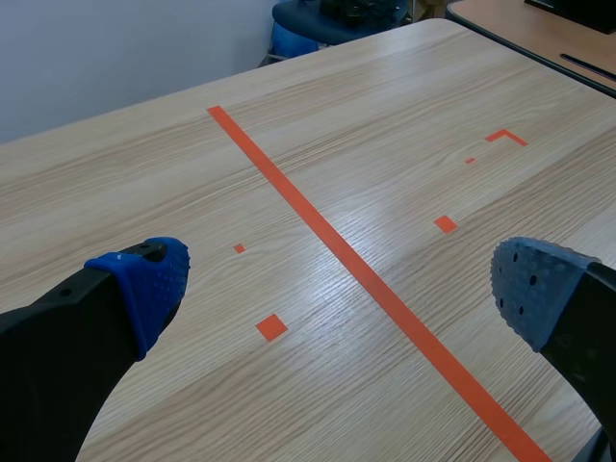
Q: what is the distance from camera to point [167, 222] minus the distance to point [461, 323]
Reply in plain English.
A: 55 millimeters more distance.
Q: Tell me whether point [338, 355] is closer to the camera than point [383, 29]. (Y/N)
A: Y
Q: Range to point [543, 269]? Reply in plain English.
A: I'd estimate 85 millimeters.
